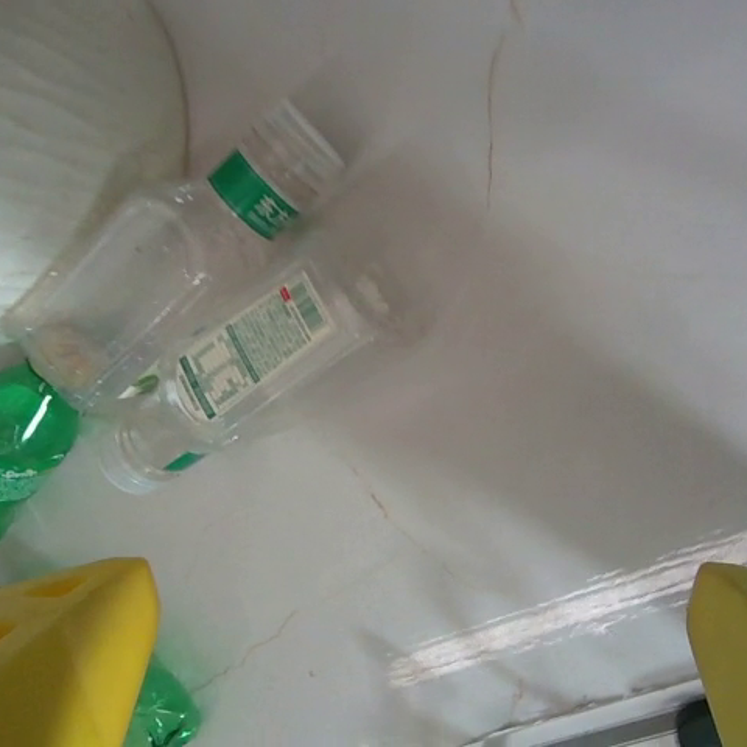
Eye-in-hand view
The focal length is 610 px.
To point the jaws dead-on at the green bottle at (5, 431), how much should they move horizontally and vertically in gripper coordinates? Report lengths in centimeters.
left 21 centimeters, down 9 centimeters
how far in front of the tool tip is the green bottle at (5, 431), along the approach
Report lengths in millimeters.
187 millimeters
